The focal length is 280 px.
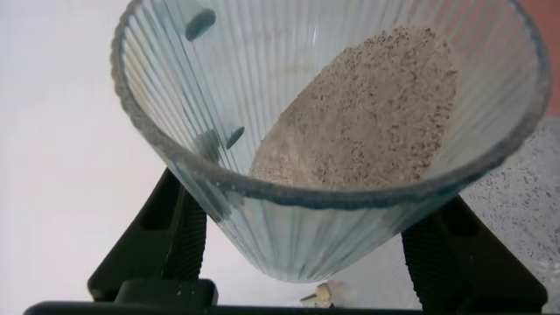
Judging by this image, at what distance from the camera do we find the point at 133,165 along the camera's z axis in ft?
1.488

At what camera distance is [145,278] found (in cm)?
6.6

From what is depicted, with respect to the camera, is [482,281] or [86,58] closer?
[482,281]

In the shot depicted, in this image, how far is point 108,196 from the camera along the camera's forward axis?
0.468 meters

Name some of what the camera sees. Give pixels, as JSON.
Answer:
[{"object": "cup", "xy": [328, 131]}]

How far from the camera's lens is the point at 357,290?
0.721m

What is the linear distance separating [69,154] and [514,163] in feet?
1.748

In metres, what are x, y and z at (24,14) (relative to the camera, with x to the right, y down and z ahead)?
(-0.304, -0.172, 0.340)

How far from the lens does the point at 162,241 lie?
0.074m

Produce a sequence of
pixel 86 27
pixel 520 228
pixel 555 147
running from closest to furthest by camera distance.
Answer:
1. pixel 555 147
2. pixel 520 228
3. pixel 86 27

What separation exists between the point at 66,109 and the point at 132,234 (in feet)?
1.380

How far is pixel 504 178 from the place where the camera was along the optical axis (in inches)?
8.34

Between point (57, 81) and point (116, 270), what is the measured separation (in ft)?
1.394

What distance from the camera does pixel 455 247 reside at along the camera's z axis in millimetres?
74

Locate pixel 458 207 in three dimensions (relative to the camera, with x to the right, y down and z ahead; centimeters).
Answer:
(5.5, 1.5, 8.4)

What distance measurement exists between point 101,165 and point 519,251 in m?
0.520

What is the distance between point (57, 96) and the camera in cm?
38.8

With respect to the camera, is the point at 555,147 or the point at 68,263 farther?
the point at 68,263
